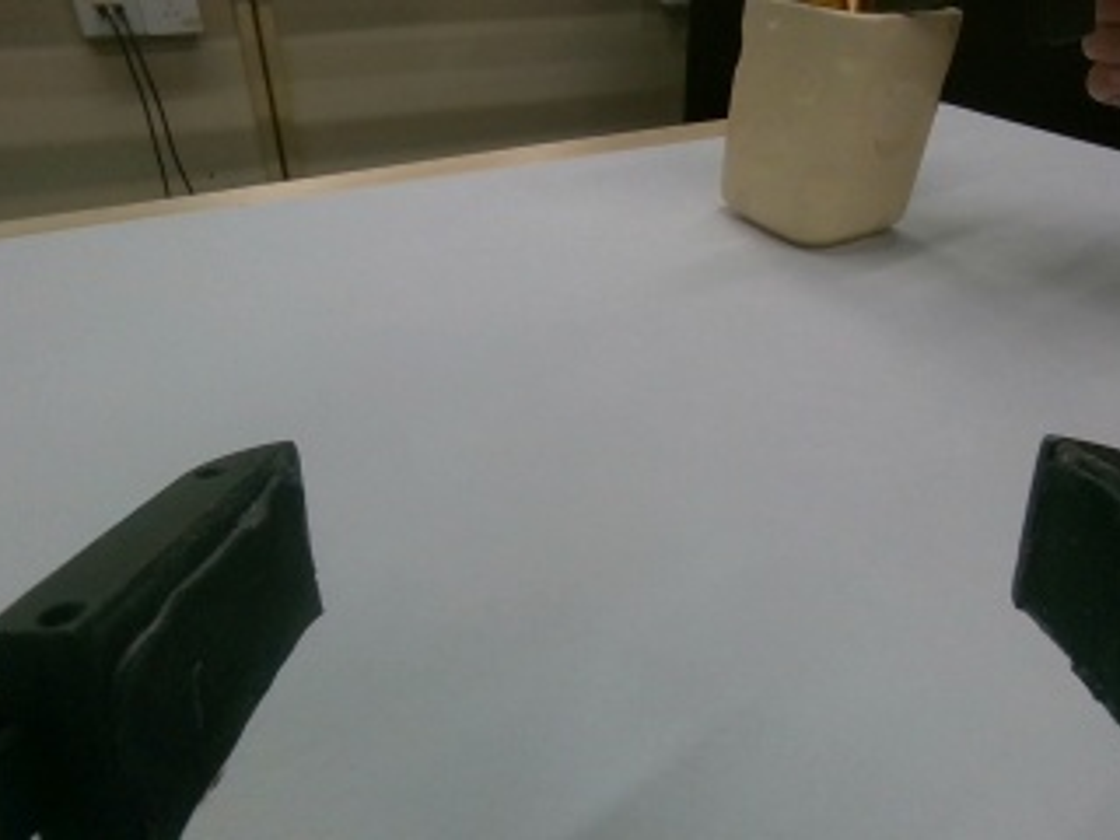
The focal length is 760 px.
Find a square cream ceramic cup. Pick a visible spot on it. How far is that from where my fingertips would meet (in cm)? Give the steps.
Where the fingertips would meet: pixel (653, 471), depth ≈ 11.4 cm
Square cream ceramic cup: pixel (841, 71), depth ≈ 33.7 cm
Ahead = object depth - fingertip depth = 33.7 - 11.4 = 22.3 cm
Right of the fingertips ≈ 10.3 cm
Down from the fingertips ≈ -16.3 cm
Straight-line distance = √(ahead² + right² + down²) = √(22.3² + 10.3² + (-16.3)²) = 29.5 cm
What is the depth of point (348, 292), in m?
0.33
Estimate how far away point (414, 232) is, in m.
0.39
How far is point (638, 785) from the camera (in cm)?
15.7
